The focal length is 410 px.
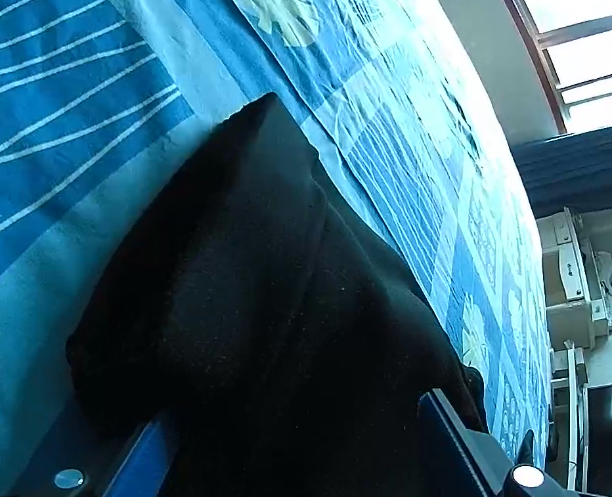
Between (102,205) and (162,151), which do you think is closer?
(102,205)

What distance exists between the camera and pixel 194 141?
16.4 centimetres

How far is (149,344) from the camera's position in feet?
0.293

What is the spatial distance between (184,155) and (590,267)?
3157 millimetres

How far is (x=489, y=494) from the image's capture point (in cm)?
6.8

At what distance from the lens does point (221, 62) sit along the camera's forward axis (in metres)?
0.194

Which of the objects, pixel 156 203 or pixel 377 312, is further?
pixel 377 312

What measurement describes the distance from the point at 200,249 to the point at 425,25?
81.0cm

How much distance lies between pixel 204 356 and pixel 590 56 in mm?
3429

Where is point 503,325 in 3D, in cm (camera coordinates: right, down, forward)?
(31.6, 11.5, 58.2)

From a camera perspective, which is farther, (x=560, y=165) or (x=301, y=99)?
(x=560, y=165)

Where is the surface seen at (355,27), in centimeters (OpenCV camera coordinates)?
(5.2, -23.5, 37.9)

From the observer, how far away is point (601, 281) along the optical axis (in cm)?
239.9

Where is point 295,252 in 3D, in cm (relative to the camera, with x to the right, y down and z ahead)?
(-0.4, 0.1, 13.8)

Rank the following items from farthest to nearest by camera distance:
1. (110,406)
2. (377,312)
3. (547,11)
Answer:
(547,11), (377,312), (110,406)

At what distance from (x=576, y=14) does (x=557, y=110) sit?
815 mm

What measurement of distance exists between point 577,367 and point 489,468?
2.470m

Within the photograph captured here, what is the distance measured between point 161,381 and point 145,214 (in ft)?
0.190

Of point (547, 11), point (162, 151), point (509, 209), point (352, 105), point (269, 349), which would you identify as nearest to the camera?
point (269, 349)

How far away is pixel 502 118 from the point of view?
2.735 meters

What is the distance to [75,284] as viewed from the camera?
109mm

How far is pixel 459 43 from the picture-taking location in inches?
45.87

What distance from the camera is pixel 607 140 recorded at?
2310mm
